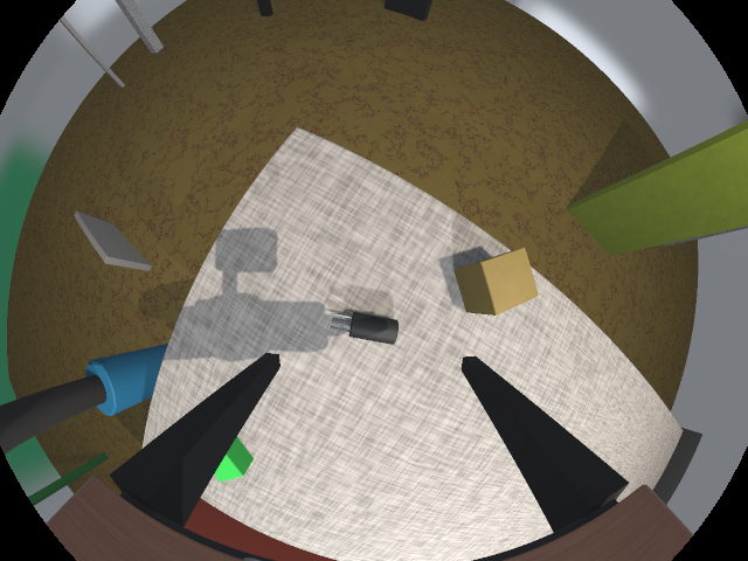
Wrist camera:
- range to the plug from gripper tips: 9.7 cm
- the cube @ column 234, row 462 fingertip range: 22.3 cm
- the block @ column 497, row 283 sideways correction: 10.8 cm to the right
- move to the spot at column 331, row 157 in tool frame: 4.6 cm to the left, then 16.3 cm up, then 16.2 cm forward
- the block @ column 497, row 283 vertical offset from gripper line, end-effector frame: 3.0 cm up
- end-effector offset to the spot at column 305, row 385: 6.9 cm to the left, then 8.1 cm down, then 10.7 cm forward
